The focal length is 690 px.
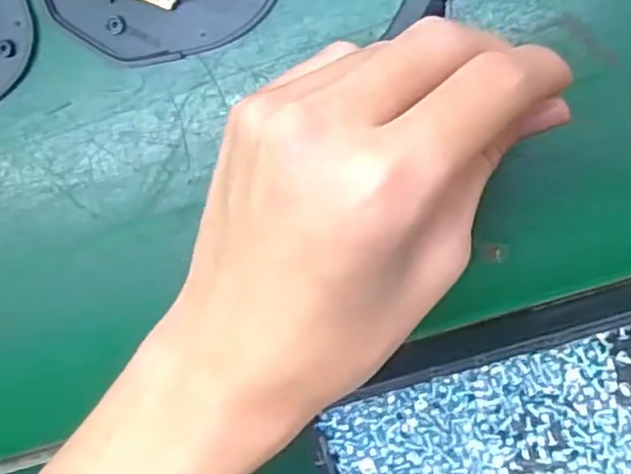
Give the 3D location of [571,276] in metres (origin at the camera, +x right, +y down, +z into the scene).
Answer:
(0.088, 0.013, 0.241)

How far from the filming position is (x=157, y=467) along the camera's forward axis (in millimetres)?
200

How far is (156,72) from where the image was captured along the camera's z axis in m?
0.237

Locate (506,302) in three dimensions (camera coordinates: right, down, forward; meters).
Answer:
(0.066, 0.022, 0.243)

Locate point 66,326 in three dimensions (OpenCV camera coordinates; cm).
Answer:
(-9.4, 3.3, 26.5)

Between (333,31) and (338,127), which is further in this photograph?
(333,31)

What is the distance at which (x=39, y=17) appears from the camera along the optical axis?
23.5cm

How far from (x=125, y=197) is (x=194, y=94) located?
0.044 m

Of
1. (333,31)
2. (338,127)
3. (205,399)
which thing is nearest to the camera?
(338,127)

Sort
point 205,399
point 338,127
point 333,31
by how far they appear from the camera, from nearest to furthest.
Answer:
point 338,127, point 205,399, point 333,31

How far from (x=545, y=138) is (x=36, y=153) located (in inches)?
6.99

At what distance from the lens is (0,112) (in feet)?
0.796

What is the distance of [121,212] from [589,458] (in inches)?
7.10

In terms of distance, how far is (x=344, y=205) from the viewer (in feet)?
0.506

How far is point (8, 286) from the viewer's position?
0.863 feet

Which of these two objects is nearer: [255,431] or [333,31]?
[255,431]

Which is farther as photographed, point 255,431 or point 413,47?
point 255,431

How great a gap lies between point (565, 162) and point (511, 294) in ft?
0.160

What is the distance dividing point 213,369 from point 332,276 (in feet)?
0.162

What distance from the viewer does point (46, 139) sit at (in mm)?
243

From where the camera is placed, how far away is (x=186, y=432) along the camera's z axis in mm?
196

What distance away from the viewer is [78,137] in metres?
0.243

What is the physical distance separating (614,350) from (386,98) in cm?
12.6
